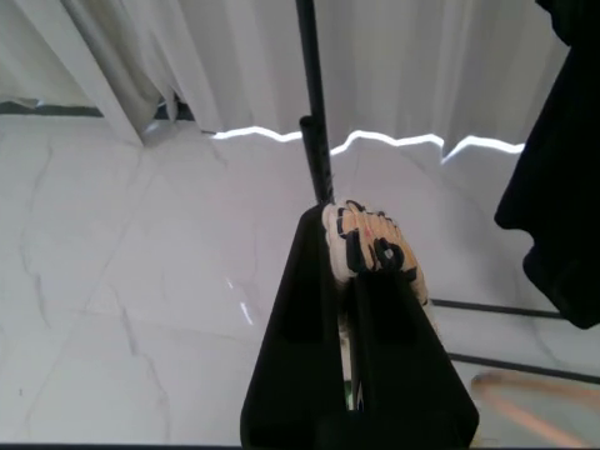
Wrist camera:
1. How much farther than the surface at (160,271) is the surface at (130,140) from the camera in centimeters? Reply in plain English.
I'd say 35cm.
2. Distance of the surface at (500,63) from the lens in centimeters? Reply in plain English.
Its depth is about 121cm.
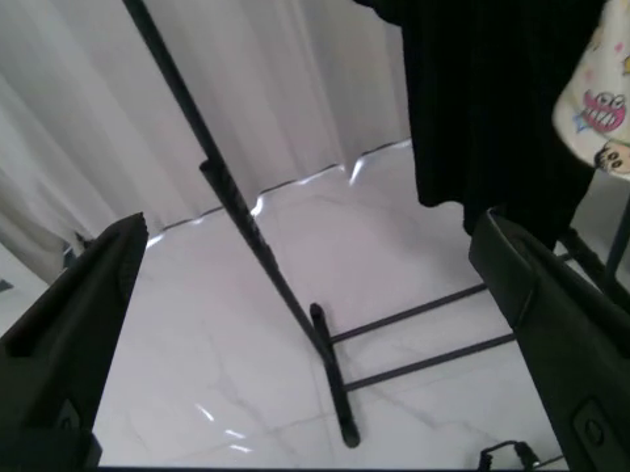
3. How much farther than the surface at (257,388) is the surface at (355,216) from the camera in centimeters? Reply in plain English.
I'd say 33cm.
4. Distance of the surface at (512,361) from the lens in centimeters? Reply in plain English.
Its depth is about 108cm.
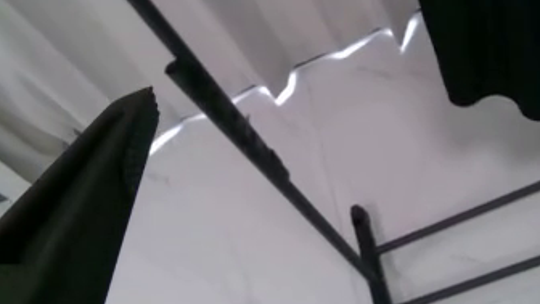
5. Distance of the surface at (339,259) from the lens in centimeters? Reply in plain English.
Its depth is about 124cm.
